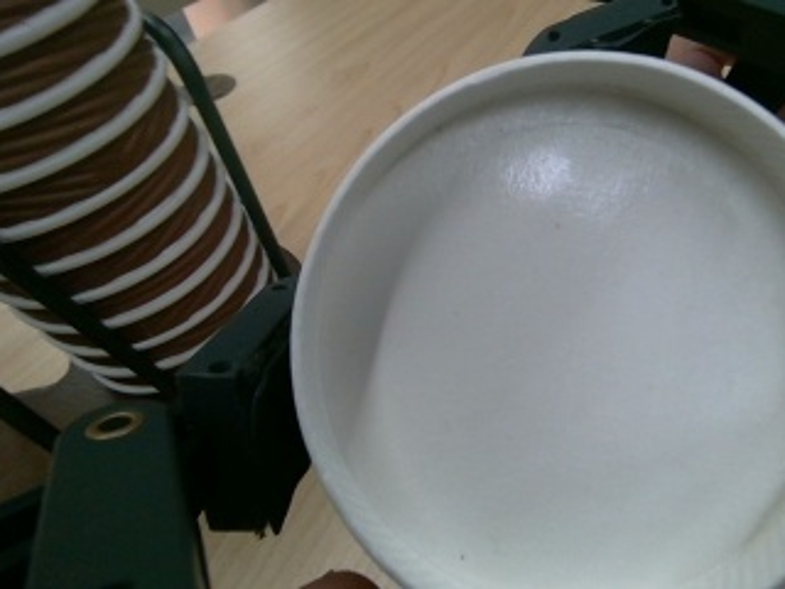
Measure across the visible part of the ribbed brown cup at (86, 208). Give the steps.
Physical span ~ 6.5 cm
Endpoints: (13, 248), (207, 143)
Span in the image = sqrt((207 - 13)**2 + (248 - 143)**2) = 221 px
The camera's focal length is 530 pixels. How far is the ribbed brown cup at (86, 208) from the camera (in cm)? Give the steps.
Depth = focal length * physical span / span in the image = 530 * 6.5 / 221 = 15.6 cm
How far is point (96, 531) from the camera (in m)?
0.05
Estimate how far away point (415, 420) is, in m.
0.08
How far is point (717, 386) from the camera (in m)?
0.08
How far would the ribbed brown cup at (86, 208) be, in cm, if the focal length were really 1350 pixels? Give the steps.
Depth = focal length * physical span / span in the image = 1350 * 6.5 / 221 = 39.7 cm
